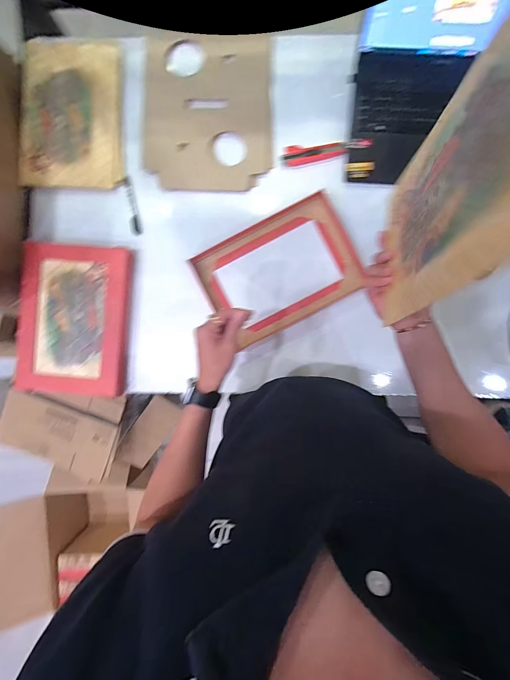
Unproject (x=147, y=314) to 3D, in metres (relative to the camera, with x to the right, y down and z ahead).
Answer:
(-0.247, -0.059, 0.678)

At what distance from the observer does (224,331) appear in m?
0.46

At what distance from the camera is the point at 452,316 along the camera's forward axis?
0.64m

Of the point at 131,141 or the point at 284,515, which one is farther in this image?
the point at 131,141

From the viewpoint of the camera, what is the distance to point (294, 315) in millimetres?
644

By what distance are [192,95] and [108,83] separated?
0.18 m

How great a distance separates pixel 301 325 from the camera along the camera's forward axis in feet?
2.12

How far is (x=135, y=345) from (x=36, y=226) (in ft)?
1.11

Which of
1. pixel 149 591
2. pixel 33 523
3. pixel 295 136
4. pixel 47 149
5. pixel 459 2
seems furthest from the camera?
pixel 33 523

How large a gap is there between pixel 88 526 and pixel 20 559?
25.4 cm

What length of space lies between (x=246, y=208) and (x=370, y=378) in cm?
46.8

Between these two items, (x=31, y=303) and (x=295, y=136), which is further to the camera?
(x=295, y=136)

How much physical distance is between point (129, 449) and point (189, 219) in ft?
3.11

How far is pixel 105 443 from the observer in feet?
3.59

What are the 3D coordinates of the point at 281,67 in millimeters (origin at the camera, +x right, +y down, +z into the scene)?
(61, -621, 671)

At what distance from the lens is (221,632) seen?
138mm

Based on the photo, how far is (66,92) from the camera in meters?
0.64

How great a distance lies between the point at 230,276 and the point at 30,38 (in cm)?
68.0

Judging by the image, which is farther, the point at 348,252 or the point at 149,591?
the point at 348,252

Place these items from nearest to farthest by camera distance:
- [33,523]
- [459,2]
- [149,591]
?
1. [149,591]
2. [459,2]
3. [33,523]

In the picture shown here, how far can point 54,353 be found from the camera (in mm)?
637

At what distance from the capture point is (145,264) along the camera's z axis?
664mm

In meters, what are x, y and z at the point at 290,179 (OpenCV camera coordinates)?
(0.077, -0.351, 0.642)
